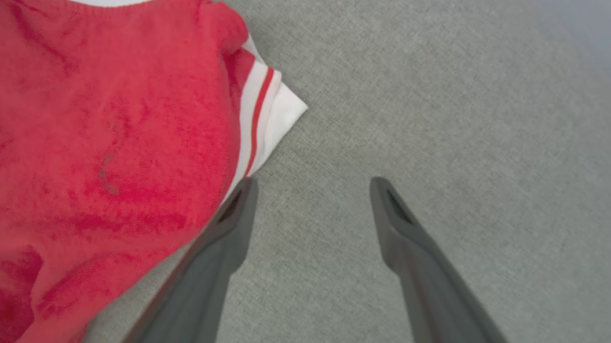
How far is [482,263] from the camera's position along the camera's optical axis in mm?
178

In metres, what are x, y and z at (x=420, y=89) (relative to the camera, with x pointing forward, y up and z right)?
(0.164, 0.049, 0.068)

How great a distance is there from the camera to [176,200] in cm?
14.4

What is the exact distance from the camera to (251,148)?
153 millimetres

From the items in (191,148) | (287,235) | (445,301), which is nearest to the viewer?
(445,301)

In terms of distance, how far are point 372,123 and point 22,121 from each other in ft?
0.620

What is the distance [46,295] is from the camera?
0.137 m

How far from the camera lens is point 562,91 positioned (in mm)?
175

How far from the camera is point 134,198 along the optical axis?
14.3cm

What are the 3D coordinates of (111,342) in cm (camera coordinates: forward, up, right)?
(17.3, -10.7, -12.2)

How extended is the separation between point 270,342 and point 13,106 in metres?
0.197

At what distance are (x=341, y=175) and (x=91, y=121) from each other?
0.449 feet

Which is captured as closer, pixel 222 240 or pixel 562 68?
pixel 222 240

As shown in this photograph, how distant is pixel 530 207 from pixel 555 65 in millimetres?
94

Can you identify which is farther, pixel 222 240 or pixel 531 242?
pixel 531 242

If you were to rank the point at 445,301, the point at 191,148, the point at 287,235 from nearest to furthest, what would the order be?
the point at 445,301, the point at 191,148, the point at 287,235

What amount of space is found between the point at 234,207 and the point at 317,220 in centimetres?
8.2

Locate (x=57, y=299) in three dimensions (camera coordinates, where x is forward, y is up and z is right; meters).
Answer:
(0.139, -0.065, -0.126)

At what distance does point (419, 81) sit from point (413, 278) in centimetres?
13.1

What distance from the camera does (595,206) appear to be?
0.184 m

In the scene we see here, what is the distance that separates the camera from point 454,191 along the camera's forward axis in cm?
17.1

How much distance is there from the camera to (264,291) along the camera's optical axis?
17.0 cm

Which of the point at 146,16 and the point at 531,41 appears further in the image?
the point at 531,41
